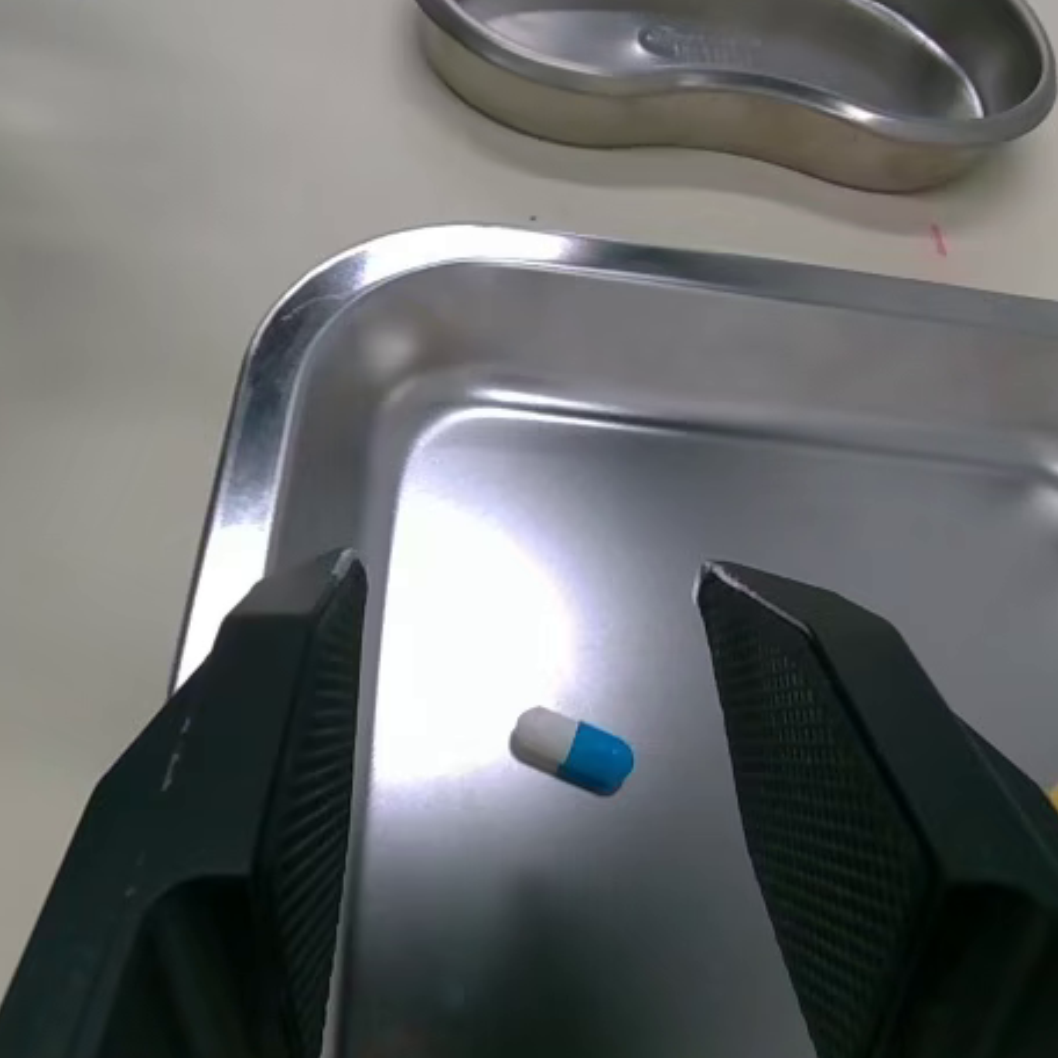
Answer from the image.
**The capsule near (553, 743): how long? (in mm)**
21 mm

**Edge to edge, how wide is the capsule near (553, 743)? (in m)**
0.010 m

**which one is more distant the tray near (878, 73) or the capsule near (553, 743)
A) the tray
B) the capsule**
A)

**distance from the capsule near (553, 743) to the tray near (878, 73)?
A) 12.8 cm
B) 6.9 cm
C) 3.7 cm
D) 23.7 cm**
D)

